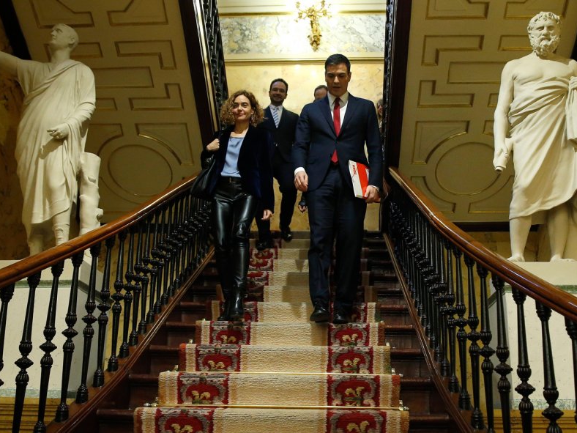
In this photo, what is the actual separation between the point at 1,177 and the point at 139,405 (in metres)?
2.95

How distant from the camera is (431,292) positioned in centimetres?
362

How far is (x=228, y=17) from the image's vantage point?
8.00 metres

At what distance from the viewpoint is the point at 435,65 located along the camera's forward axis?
556 centimetres

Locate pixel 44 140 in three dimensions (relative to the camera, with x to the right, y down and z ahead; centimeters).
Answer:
(-161, -50, 449)

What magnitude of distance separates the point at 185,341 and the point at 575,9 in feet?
13.0

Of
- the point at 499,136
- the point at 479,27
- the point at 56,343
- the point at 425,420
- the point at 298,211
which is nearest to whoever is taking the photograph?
the point at 425,420

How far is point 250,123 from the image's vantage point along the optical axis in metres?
4.21

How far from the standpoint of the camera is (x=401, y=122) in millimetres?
5839

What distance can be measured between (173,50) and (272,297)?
2.47 m

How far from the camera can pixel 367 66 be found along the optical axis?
7.68 meters

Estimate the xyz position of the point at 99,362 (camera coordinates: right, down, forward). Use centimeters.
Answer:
(-90, 69, 323)

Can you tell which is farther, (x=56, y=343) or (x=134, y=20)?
(x=134, y=20)

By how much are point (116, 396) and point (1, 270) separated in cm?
93

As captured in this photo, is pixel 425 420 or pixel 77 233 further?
pixel 77 233

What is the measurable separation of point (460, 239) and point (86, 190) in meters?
2.60

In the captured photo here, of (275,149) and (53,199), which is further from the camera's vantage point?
(275,149)

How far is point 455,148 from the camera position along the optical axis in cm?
612

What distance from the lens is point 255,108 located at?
4.19 metres

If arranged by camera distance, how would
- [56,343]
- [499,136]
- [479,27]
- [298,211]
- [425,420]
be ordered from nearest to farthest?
[425,420]
[56,343]
[499,136]
[479,27]
[298,211]

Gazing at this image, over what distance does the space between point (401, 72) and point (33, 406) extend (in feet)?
12.3

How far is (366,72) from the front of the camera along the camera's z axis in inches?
301

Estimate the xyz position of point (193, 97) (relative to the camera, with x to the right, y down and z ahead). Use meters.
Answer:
(-0.83, -1.05, 5.96)
